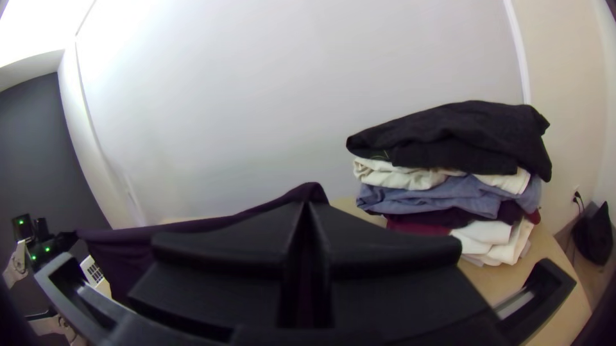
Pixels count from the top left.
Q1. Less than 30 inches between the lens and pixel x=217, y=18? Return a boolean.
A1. True

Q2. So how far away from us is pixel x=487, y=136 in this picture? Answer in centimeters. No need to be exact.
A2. That's 20 centimeters.

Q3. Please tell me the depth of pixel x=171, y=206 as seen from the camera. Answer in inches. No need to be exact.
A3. 33 inches from the camera.

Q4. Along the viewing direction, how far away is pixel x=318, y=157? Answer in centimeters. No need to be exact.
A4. Depth: 64 centimeters.

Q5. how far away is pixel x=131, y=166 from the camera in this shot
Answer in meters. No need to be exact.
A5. I'd estimate 0.81 meters.

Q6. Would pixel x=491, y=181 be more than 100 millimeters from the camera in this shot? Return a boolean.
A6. True

